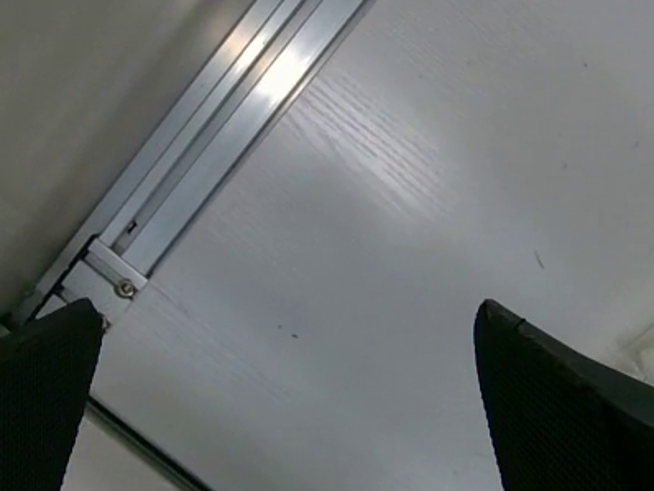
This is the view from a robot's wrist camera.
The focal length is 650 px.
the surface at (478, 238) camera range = 39.5 cm
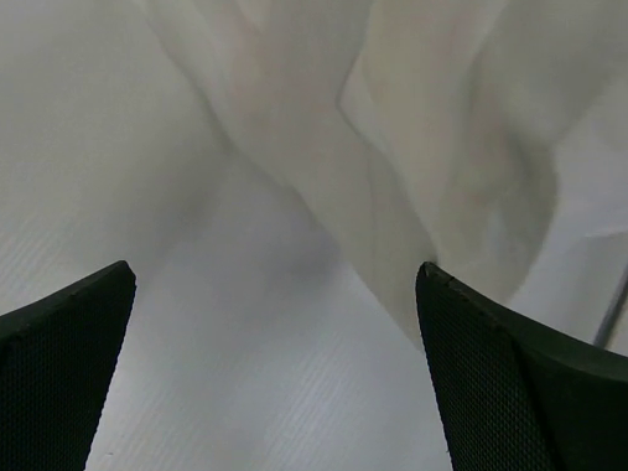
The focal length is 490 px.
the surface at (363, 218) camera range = 35.4 cm
